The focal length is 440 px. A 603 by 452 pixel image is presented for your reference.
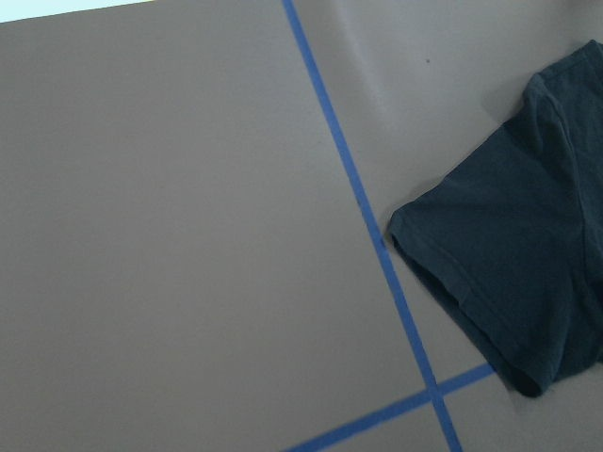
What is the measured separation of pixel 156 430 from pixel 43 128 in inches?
9.74

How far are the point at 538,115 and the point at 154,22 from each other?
0.367 metres

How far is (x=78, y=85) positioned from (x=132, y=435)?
27.7 centimetres

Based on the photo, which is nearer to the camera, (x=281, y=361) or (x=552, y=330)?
(x=281, y=361)

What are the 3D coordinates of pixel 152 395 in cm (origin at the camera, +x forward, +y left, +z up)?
(30.9, 10.6, -11.8)

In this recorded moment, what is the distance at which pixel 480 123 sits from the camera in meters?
0.427

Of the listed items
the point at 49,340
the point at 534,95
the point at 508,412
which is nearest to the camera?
the point at 49,340

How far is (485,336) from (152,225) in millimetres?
288

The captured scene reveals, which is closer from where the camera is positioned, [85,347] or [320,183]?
[85,347]

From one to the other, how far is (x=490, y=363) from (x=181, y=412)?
0.247 m

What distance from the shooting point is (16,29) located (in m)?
0.365

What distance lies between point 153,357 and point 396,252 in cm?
21.0

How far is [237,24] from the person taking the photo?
40.6 centimetres

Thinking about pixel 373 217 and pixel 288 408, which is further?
pixel 373 217

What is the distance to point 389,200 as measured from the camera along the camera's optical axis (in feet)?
1.269

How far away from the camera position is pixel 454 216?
389 millimetres

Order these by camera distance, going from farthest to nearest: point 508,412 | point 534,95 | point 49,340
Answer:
point 534,95
point 508,412
point 49,340

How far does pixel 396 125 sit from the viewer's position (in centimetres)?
40.8

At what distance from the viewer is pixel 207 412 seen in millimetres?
313

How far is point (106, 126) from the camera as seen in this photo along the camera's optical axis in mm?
357

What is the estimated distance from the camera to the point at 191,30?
15.58 inches

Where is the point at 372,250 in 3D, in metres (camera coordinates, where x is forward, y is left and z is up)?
(0.371, -0.060, -0.019)

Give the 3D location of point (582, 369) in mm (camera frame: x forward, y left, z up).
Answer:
(375, -242, -122)
